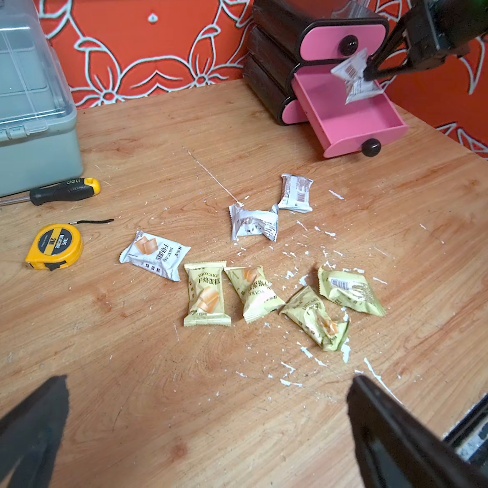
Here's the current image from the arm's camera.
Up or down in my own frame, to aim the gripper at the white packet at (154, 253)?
down
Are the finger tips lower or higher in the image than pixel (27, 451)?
higher
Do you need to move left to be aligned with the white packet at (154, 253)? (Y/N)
Y
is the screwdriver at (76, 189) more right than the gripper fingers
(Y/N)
N
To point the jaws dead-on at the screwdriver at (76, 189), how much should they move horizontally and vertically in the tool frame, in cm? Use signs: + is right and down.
(-19.0, 5.2)
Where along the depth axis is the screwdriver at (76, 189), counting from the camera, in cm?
41.9
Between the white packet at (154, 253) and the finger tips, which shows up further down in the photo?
the finger tips
